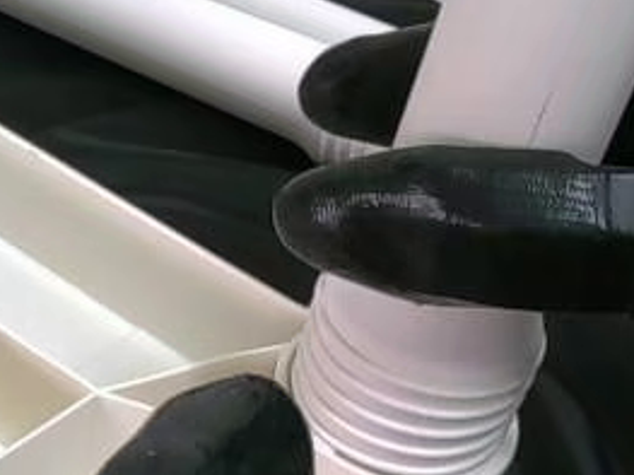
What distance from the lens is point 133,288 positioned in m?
0.25

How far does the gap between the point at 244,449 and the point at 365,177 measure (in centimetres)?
7.3

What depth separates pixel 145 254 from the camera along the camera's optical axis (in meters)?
0.25

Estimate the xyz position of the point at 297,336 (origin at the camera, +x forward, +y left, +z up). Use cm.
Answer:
(21.9, 0.4, -2.2)

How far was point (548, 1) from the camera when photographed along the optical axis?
0.492ft

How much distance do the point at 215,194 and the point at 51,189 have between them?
0.09 m

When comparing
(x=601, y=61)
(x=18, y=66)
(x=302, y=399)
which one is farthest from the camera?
(x=18, y=66)

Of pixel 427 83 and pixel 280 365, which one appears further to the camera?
pixel 280 365

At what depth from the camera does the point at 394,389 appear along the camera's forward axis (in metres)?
0.19

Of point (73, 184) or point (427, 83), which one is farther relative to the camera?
point (73, 184)

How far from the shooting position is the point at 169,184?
13.07 inches

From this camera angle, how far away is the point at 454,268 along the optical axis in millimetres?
143

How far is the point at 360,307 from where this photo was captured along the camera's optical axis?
187 mm

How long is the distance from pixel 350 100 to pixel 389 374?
6.8 centimetres

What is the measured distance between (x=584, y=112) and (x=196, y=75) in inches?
8.71

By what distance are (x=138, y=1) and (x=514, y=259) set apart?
0.829 ft

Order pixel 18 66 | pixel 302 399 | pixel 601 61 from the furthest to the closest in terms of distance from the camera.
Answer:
pixel 18 66
pixel 302 399
pixel 601 61

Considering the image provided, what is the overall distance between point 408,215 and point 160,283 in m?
0.12

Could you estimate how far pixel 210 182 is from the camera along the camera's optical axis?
1.112 ft

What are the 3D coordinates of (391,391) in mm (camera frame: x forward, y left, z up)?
(192, -15, -30)

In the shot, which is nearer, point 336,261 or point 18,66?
point 336,261

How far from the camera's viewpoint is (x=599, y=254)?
5.56 inches

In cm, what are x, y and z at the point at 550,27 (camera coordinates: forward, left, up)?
(15.1, -3.6, 3.2)
